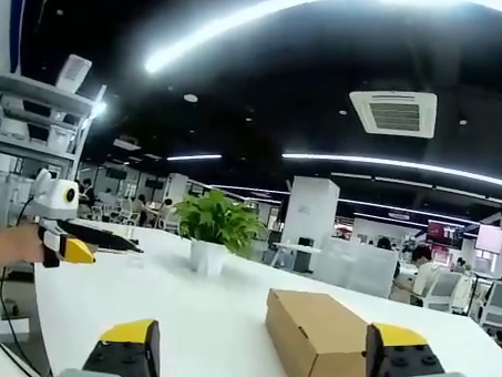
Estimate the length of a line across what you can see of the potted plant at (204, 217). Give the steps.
Physical span ≈ 28.9 cm
Edge pixels: (187, 196), (234, 252)
Span in the image = sqrt((234 - 187)^2 + (252 - 196)^2) = 73 px
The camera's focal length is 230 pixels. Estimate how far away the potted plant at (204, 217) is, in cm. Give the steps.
Depth = focal length * physical span / span in the image = 230 * 28.9 / 73 = 91.1 cm
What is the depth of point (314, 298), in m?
0.50
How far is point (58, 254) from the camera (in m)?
0.23
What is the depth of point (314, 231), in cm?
517.0
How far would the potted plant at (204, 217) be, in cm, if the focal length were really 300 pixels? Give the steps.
Depth = focal length * physical span / span in the image = 300 * 28.9 / 73 = 118.8 cm
